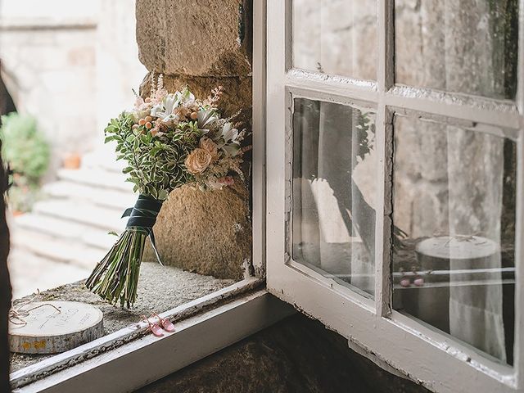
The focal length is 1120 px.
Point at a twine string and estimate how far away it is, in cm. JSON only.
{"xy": [24, 313], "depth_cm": 177.6}
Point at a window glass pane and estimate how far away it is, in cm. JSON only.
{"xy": [457, 232], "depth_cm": 152.8}
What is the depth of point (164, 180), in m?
1.84
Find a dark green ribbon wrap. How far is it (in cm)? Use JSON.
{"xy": [145, 218], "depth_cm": 186.0}
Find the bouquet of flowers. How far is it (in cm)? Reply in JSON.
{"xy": [163, 169], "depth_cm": 181.8}
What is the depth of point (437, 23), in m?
1.52
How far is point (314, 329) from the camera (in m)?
2.02
